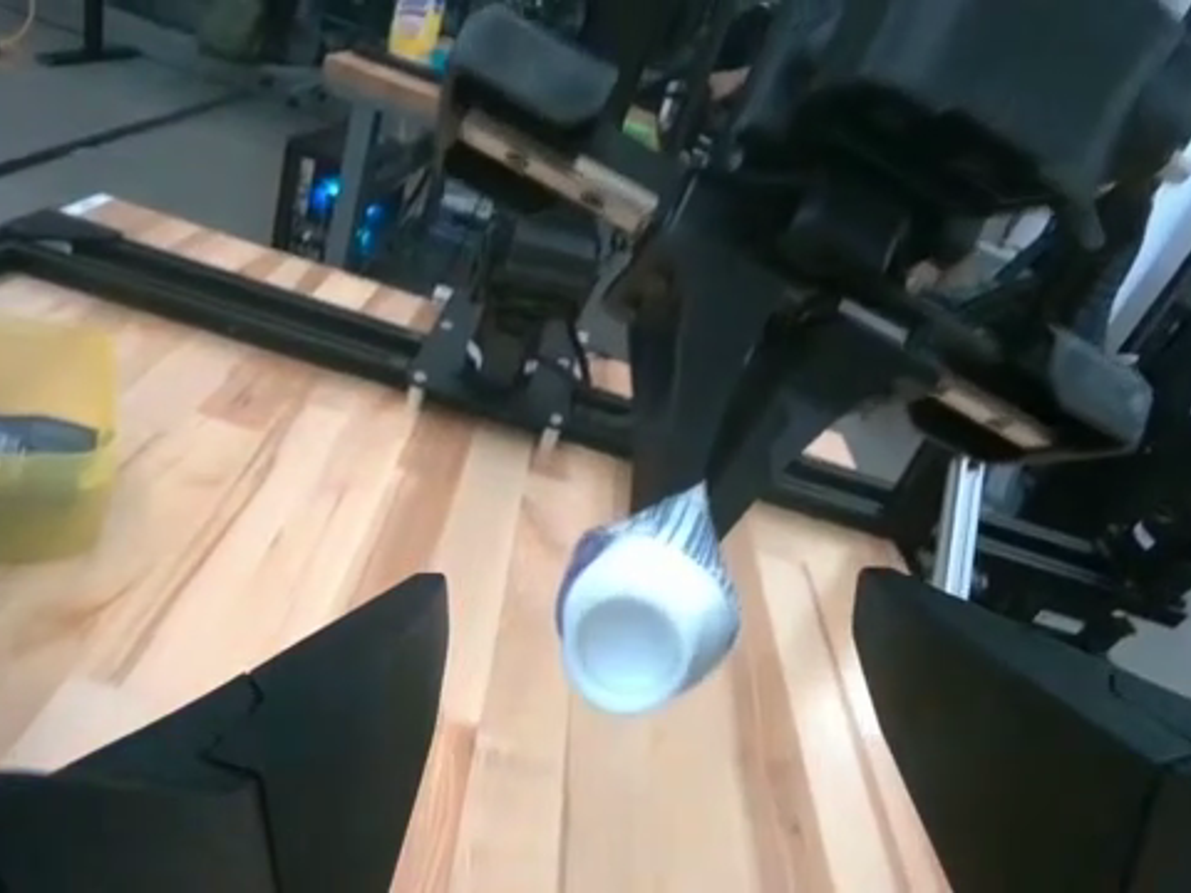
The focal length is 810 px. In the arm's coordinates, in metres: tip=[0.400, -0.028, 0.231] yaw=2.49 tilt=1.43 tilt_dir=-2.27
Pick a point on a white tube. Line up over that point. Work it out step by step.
White tube: pixel (648, 616)
Going straight down, the gripper lands: below the picture
Error right in the picture: about 0.004 m
Error up in the picture: about 0.013 m
Picture right, in the arm's axes = (cos(yaw), sin(yaw)) = (cos(2.49), sin(2.49)) = (-0.795, 0.606)
Picture up, in the arm's axes = (-sin(yaw), cos(yaw)) = (-0.606, -0.795)
Move = error right * picture right + error up * picture up = 0.004 * (-0.795, 0.606) + 0.013 * (-0.606, -0.795) = (-0.011, -0.008) m
Target = tip + move = (0.400, -0.028) + (-0.011, -0.008) = (0.389, -0.036) m
Distance to move = sqrt((-0.011)^2 + (-0.008)^2) = 0.014 m
Lined up before the move (within 0.02 m)? 0.014 < 0.02, so yes
